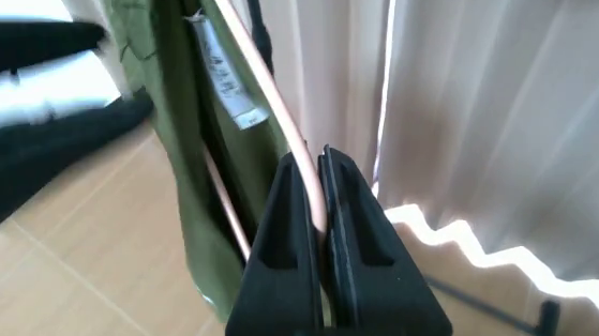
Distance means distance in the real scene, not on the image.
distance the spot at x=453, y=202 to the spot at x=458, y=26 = 58.3 cm
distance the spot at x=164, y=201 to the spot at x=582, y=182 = 127.0 cm
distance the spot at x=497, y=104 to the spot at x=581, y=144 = 19.3 cm
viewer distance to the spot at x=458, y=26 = 66.5 cm
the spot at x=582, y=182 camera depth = 82.5 cm
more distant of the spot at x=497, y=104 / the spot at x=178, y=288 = the spot at x=178, y=288
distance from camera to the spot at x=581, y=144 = 74.6 cm
